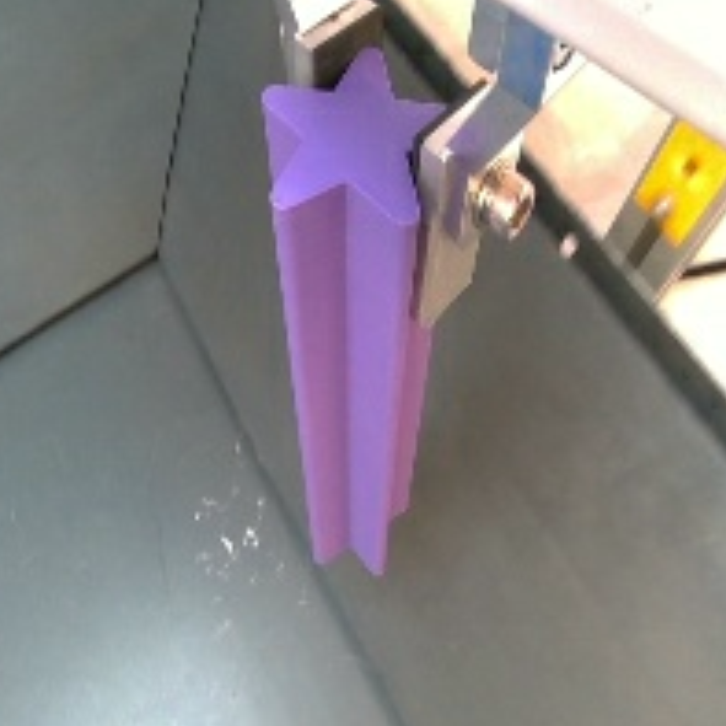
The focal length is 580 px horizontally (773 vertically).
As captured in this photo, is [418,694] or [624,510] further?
[418,694]

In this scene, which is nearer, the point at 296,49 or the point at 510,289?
the point at 296,49

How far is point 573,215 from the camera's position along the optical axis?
11.69 inches

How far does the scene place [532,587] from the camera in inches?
11.58

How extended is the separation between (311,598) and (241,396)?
0.109 meters

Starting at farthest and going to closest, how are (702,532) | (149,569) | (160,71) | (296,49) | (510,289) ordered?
(160,71) > (149,569) > (510,289) > (702,532) > (296,49)

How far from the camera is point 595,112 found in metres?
0.383

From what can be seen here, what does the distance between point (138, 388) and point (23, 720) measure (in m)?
0.161

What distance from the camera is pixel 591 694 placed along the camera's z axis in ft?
0.921

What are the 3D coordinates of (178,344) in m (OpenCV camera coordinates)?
(-0.132, -0.010, 0.409)

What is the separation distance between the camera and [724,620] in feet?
0.835

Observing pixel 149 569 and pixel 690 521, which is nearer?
pixel 690 521

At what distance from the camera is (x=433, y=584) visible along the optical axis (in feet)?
1.042

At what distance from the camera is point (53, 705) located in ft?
1.034

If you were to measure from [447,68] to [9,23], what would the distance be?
0.900 feet

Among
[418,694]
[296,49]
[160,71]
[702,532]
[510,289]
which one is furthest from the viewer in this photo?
[160,71]

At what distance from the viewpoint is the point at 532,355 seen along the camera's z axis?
0.965ft

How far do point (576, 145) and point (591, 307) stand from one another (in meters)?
0.126

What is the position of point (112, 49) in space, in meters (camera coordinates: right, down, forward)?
(-0.171, -0.161, 0.386)

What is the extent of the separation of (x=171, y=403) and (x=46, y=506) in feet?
0.296

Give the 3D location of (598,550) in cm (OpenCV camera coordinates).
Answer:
(11.3, 6.8, 27.9)

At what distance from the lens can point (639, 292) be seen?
28.3 cm

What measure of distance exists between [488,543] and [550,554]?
0.104 ft
